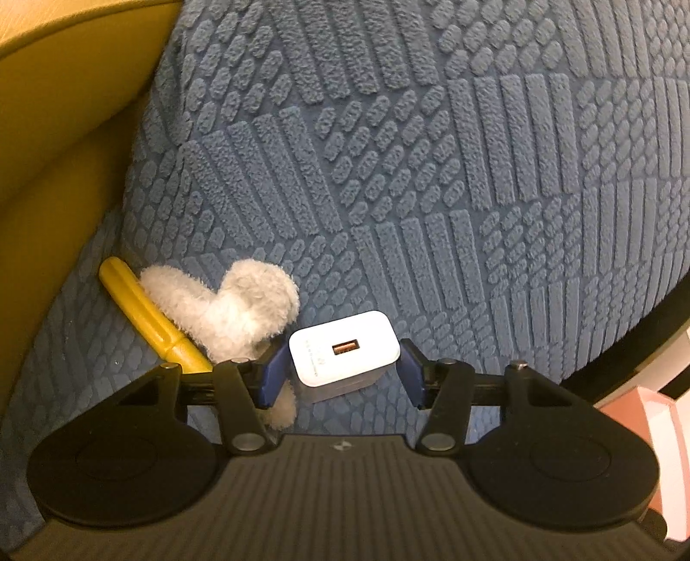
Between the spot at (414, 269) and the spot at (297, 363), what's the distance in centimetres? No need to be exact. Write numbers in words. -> Seven centimetres.
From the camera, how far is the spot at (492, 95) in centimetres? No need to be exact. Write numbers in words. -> Eleven centimetres.
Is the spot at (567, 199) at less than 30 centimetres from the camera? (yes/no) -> Yes.
